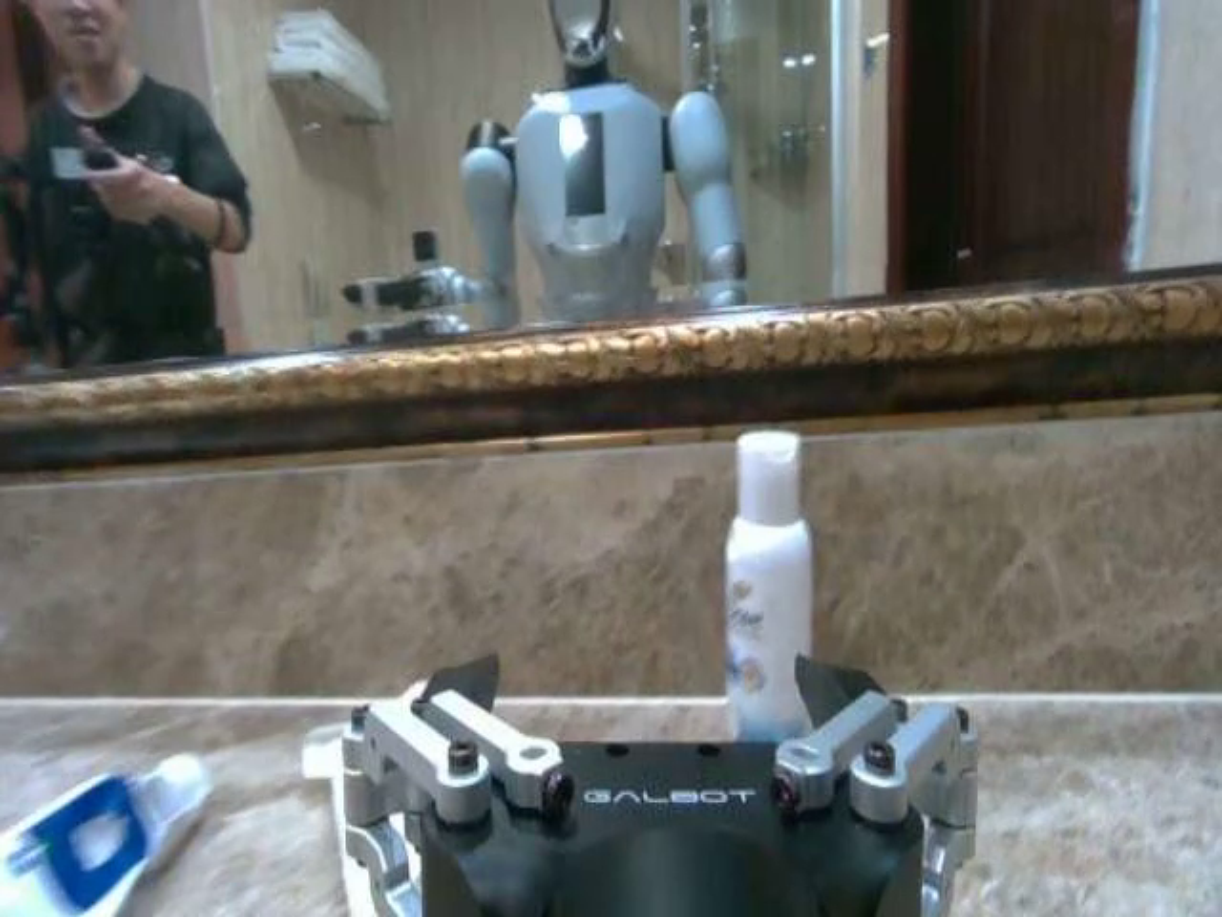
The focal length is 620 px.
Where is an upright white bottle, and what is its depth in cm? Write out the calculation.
Location: (768, 583)
Endpoints: (724, 585), (812, 585)
Size in the image = 812 − 724 = 88 px
Real size ≈ 3.9 cm
Depth = focal length × real size / size in the image = 620 × 3.9 / 88 = 27.5 cm
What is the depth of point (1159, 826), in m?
0.269
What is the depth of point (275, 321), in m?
2.064
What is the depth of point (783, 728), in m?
0.281
